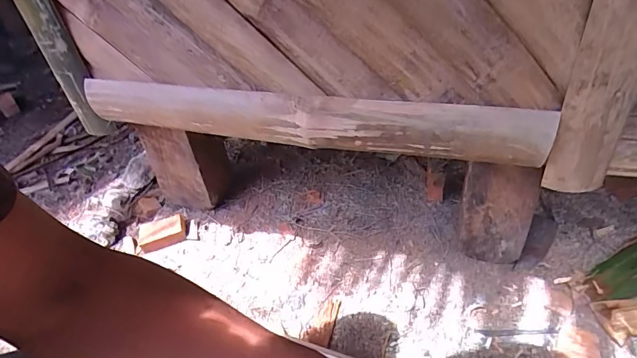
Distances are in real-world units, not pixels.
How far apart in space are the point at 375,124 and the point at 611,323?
46.9 cm

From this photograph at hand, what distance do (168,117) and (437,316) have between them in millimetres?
543

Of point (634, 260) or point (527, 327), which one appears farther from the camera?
point (634, 260)

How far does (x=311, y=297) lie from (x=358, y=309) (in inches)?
3.31

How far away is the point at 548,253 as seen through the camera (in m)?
0.750

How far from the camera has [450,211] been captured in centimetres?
86.5

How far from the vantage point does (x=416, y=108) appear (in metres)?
0.528

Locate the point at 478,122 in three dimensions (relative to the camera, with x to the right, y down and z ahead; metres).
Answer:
(0.200, -0.071, 0.513)

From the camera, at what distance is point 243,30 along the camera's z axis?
570 mm

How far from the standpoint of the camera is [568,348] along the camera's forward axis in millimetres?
579

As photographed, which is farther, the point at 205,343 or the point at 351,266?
the point at 351,266

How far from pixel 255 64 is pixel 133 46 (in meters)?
0.212

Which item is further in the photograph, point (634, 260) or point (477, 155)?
point (634, 260)

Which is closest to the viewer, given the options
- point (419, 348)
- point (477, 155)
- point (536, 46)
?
point (536, 46)

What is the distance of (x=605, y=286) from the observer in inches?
26.12

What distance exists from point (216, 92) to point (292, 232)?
342 mm

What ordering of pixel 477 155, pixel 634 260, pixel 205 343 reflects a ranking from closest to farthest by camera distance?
1. pixel 205 343
2. pixel 477 155
3. pixel 634 260

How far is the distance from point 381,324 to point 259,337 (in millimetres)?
410

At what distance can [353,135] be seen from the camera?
561 millimetres

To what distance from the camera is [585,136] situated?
1.552ft

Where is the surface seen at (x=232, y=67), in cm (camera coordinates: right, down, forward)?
(-12.4, -16.1, 59.1)

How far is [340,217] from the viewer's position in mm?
866

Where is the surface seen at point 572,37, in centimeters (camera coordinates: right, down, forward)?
(26.6, -14.8, 42.8)
